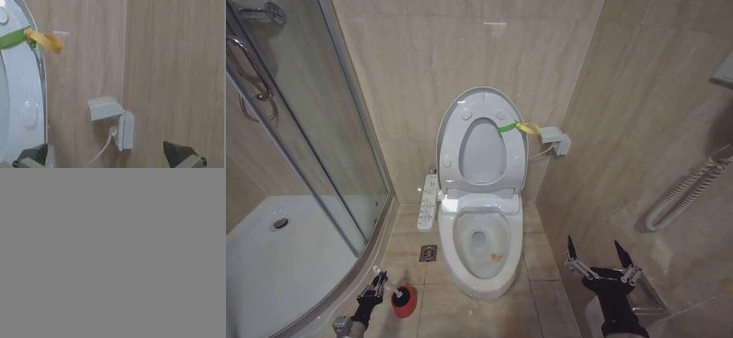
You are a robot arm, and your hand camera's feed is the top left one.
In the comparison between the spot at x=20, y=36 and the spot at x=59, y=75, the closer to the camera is the spot at x=20, y=36.
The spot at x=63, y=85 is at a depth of 36 inches.
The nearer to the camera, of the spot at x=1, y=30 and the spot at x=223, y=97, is the spot at x=223, y=97.
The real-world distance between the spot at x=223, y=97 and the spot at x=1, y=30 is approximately 20 inches.
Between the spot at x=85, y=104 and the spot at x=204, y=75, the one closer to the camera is the spot at x=204, y=75.
